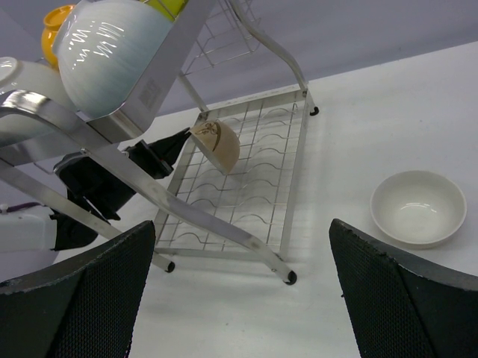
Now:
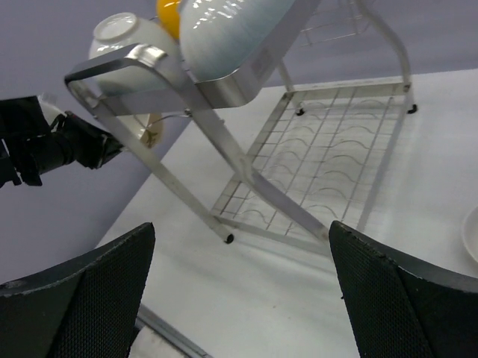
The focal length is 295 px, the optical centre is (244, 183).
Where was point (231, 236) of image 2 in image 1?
[171, 264]
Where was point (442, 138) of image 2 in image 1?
[342, 132]
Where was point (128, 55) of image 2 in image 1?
[5, 104]
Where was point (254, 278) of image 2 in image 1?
[201, 301]
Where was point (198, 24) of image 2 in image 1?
[75, 65]
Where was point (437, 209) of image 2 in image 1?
[349, 196]
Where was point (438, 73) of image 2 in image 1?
[328, 77]
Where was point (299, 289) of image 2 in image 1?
[245, 299]
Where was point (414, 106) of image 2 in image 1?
[315, 108]
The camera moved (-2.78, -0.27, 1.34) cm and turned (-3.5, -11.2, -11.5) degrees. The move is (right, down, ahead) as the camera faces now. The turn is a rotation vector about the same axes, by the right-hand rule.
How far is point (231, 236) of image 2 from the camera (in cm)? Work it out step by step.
Match in image 1: (171, 264)
Lens distortion: small
With the camera's turn undone = (171, 264) rotated by (3.5, 11.2, 11.5) degrees = (218, 233)
Parallax in x = 218 - 231 = -13 px
Pixels from centre = 218 - 244 = -26 px
Depth = (focal length · move right - pixels from centre · move ahead) / parallax = (295 · (-2.78) - (-26) · 1.34) / (-13) = (-820.1 - (-34.84)) / (-13) = -785.26 / (-13) = 60.4 cm
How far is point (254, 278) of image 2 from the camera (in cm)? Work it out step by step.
Match in image 1: (201, 301)
Lens distortion: small
With the camera's turn undone = (201, 301) rotated by (3.5, 11.2, 11.5) degrees = (239, 274)
Parallax in x = 239 - 254 = -15 px
Pixels from centre = 239 - 244 = -5 px
Depth = (focal length · move right - pixels from centre · move ahead) / parallax = (295 · (-2.78) - (-5) · 1.34) / (-15) = (-820.1 - (-6.7)) / (-15) = -813.4 / (-15) = 54.2 cm
